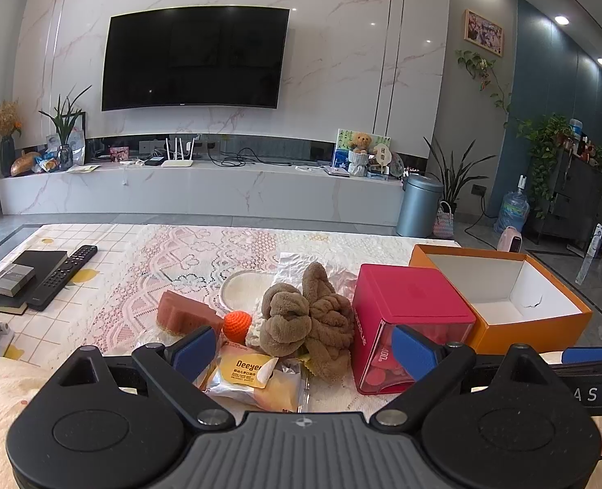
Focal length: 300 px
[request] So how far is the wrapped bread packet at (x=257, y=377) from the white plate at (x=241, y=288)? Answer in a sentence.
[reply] My estimate is 21.8 cm.
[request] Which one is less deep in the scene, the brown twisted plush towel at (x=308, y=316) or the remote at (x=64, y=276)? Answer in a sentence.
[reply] The brown twisted plush towel is closer.
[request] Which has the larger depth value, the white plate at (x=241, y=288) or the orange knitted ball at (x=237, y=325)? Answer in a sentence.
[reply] The white plate, it's more distant.
